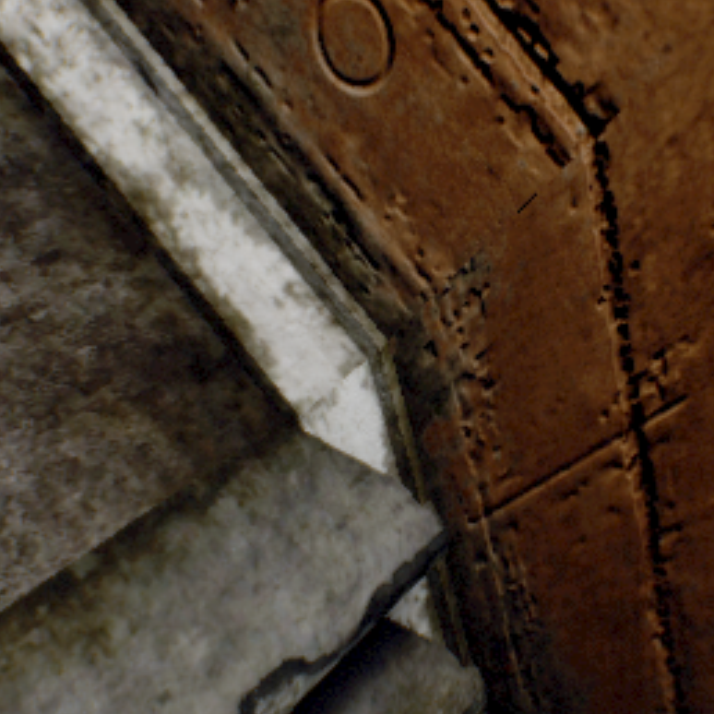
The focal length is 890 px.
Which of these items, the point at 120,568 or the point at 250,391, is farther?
the point at 250,391

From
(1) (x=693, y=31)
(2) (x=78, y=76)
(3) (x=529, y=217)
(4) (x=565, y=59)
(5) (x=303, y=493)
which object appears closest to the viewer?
(1) (x=693, y=31)

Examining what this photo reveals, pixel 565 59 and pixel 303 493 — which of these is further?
pixel 303 493

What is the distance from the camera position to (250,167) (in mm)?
1238

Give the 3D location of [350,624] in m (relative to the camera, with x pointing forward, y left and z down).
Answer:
(1.17, 0.00, 0.35)

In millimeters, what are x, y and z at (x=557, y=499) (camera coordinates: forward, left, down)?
(1124, -265, 184)

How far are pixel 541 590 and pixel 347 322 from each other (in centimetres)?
46

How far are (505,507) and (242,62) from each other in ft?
2.23

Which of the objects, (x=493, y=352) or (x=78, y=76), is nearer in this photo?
(x=493, y=352)

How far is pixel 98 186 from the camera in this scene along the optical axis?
1.33 m

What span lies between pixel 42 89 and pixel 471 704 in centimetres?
111

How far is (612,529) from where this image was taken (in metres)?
1.08

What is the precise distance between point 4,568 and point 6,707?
0.15 metres

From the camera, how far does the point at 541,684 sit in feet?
4.34

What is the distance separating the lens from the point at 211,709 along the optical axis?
1044 millimetres

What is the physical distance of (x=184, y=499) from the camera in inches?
45.0

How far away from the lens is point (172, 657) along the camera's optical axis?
41.4 inches

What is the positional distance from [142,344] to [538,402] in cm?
54

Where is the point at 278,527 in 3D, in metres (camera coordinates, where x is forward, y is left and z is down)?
(1.18, 0.09, 0.22)

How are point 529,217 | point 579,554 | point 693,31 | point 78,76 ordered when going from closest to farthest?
point 693,31
point 529,217
point 579,554
point 78,76

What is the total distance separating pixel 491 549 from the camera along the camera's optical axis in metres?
1.26

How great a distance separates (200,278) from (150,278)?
7cm

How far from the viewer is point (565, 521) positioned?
3.71 ft
